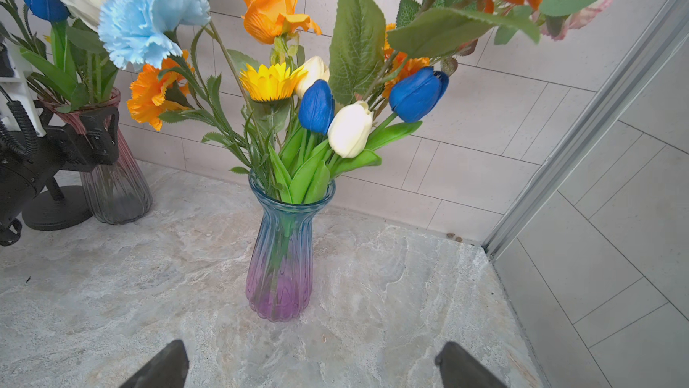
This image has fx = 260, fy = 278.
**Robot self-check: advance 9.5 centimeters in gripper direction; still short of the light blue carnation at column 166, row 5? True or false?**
true

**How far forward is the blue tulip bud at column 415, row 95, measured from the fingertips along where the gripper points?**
The axial distance from the jaws to the blue tulip bud at column 415, row 95 is 15.0 centimeters.

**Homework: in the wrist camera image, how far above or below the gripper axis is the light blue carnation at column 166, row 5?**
Aligning the fingers with the light blue carnation at column 166, row 5, as seen in the wrist camera, takes a vertical move of 12.0 centimeters up.

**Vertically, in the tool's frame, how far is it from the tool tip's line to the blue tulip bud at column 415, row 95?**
In end-effector coordinates, the vertical delta from the gripper's pointing axis to the blue tulip bud at column 415, row 95 is 6.8 centimeters up.

